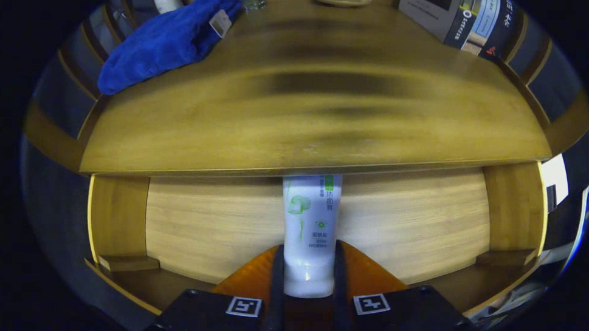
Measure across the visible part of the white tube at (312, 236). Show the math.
Real size ≈ 3.2 cm
Edge pixels: (285, 236), (335, 236)
Size in the image = 335 - 285 = 50 px
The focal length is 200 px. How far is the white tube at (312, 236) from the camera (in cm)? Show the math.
Depth = focal length * real size / size in the image = 200 * 3.2 / 50 = 12.8 cm
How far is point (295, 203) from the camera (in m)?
0.120
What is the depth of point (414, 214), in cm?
21.9
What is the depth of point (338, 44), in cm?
15.5
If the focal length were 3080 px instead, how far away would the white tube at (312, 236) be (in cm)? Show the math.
Depth = focal length * real size / size in the image = 3080 * 3.2 / 50 = 197.1 cm
